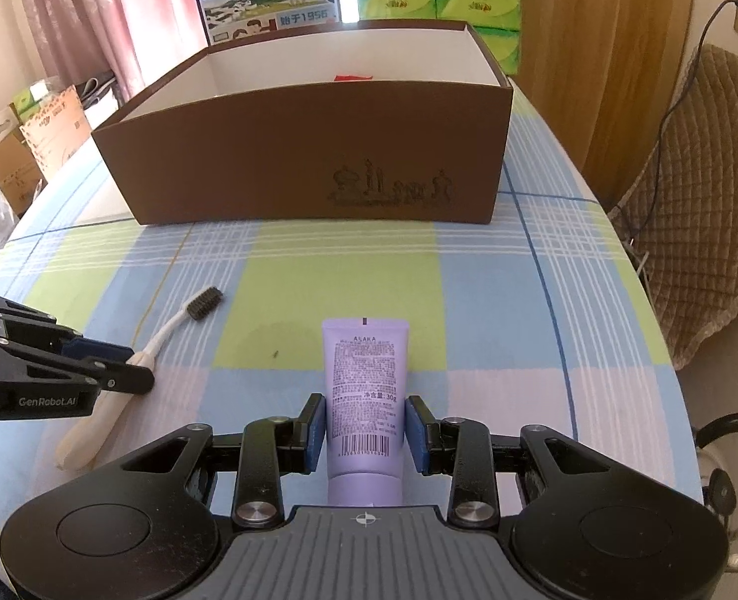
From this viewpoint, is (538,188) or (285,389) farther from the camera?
(538,188)

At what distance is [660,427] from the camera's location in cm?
16.9

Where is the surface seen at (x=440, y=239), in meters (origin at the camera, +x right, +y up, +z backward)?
(0.054, 0.047, -0.279)

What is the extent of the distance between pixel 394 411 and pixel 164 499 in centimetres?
9.5

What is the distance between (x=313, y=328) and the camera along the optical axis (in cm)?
23.8

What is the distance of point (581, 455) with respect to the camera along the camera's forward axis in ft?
0.23

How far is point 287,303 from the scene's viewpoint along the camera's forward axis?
25.2 cm

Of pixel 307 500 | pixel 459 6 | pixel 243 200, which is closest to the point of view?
pixel 307 500

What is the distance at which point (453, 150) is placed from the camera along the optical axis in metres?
0.23

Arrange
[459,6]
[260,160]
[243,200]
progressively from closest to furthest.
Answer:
[260,160], [243,200], [459,6]

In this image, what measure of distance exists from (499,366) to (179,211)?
300 mm

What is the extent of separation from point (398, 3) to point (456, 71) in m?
0.21

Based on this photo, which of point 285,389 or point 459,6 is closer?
point 285,389

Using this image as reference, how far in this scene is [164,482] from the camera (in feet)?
0.19

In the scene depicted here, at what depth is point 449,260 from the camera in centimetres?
26.5

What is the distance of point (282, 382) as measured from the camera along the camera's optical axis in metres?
0.21

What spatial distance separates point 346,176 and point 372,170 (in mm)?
20

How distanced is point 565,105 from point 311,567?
860 mm

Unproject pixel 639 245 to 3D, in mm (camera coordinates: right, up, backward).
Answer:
(615, 130, -676)

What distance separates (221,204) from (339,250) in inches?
4.60

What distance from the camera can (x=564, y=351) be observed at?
21.0 centimetres

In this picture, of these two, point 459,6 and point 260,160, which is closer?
point 260,160

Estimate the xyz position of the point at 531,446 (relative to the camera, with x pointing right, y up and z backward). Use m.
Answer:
(0.039, -0.034, -0.078)
